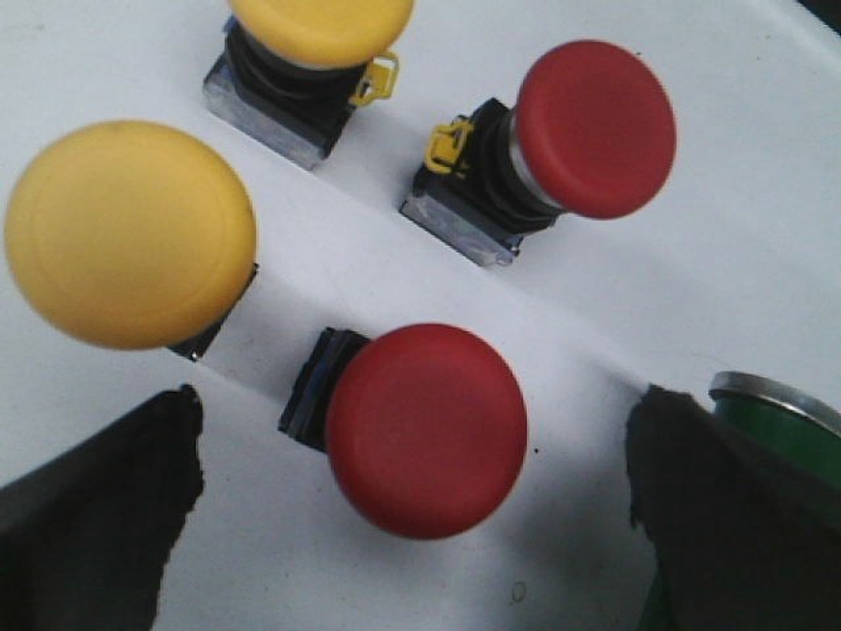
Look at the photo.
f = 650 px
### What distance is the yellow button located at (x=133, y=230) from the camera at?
around 107 millimeters

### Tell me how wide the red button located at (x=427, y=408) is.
around 38 millimeters

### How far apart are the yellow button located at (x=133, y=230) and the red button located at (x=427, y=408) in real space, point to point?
around 60 millimeters

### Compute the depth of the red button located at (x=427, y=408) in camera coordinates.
around 121 millimeters

